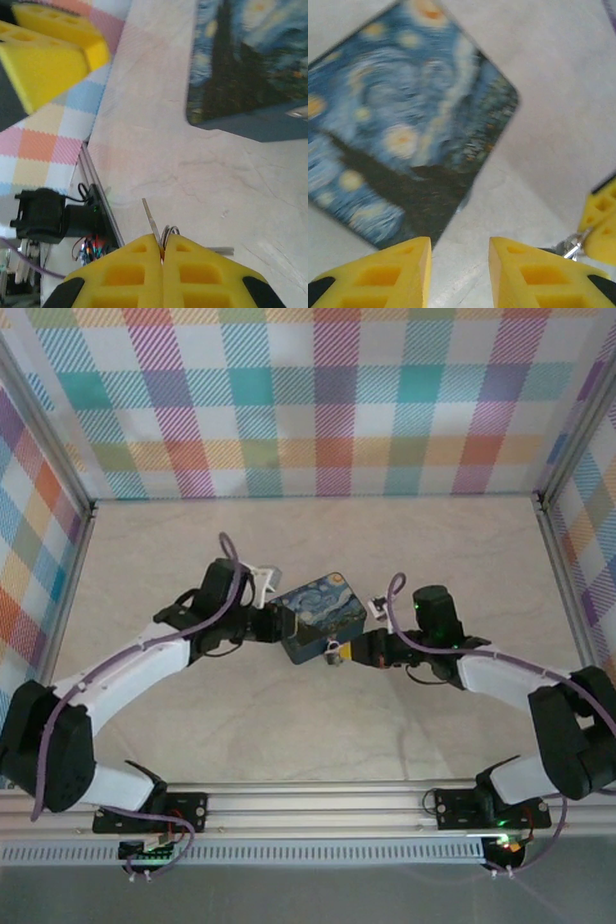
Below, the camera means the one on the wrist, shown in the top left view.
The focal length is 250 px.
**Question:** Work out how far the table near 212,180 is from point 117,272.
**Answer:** Close to 19.4 cm.

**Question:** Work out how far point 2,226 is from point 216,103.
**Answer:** Close to 39.0 cm.

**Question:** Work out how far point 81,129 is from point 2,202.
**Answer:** Close to 36.0 cm.

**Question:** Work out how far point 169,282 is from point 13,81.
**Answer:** Close to 11.0 cm.

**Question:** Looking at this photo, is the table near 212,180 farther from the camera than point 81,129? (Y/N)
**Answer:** N

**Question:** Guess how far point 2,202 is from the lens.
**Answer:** Somewhere near 41.1 cm.

